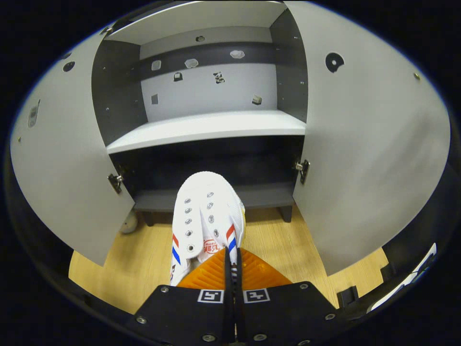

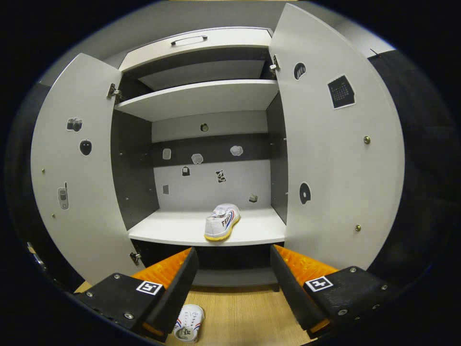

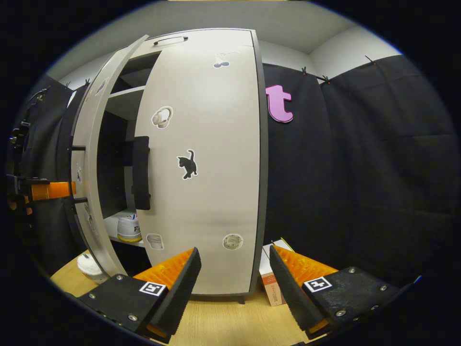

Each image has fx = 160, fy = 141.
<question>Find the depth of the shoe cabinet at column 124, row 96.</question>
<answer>About 0.319 meters</answer>
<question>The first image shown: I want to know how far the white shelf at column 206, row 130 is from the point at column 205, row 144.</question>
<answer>About 0.313 meters</answer>
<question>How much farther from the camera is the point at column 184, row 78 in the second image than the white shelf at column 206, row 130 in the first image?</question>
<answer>0.203 meters</answer>
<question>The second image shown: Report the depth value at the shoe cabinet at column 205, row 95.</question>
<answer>About 0.412 meters</answer>
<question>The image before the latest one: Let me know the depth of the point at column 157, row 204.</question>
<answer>About 0.637 meters</answer>
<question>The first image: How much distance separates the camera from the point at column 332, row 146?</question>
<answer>About 0.205 meters</answer>
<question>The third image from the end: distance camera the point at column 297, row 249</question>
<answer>About 0.412 meters</answer>
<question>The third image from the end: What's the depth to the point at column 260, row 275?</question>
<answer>About 0.083 meters</answer>
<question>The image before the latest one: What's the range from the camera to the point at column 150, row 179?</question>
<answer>About 0.593 meters</answer>
